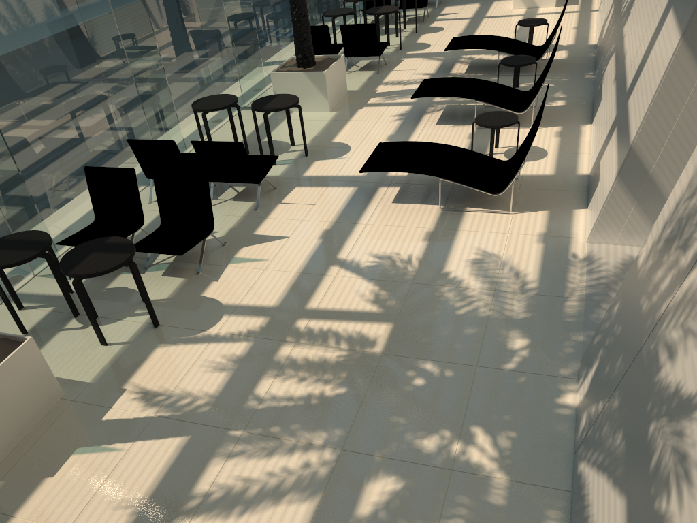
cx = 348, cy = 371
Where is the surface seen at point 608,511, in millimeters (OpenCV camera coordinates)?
(1385, 743, 3157)

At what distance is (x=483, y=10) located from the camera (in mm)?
14791

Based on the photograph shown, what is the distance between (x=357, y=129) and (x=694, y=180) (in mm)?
6858

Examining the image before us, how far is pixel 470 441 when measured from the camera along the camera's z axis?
4.36m

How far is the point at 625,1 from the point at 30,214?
912cm

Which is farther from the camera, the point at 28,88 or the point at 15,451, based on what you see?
the point at 28,88

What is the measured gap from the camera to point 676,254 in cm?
335

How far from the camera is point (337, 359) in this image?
5.20 metres

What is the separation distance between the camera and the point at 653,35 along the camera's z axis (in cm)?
606

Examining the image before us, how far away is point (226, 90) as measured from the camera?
10.1 m

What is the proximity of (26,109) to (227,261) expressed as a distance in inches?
106

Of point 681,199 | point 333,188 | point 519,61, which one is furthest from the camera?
point 519,61

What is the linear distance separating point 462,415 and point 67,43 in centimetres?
626

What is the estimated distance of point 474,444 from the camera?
4.34 metres

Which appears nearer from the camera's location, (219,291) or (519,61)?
(219,291)

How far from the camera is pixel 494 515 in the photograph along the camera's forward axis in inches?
152

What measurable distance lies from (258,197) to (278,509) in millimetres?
4777

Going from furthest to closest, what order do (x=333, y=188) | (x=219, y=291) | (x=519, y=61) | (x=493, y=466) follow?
1. (x=519, y=61)
2. (x=333, y=188)
3. (x=219, y=291)
4. (x=493, y=466)

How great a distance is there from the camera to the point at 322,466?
4.32 m

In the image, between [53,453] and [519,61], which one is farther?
[519,61]

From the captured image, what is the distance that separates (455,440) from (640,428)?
1.50 meters

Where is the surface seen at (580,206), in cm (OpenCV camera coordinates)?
(267, -190, 684)

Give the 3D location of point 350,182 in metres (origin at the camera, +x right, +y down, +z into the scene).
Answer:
(0.02, -2.53, 7.94)
